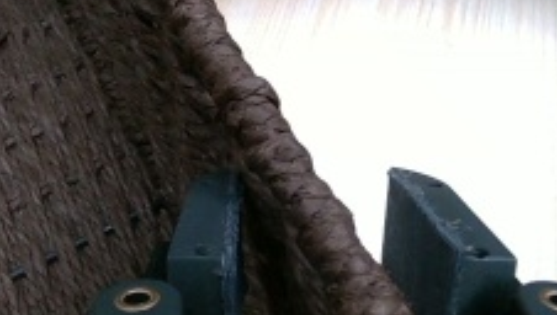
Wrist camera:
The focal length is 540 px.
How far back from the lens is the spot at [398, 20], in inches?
11.2 inches
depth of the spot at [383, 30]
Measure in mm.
280 millimetres
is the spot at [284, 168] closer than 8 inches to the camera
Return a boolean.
true
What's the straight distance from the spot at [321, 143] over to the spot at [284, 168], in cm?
14.8 centimetres
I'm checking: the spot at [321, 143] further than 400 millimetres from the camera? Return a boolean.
false
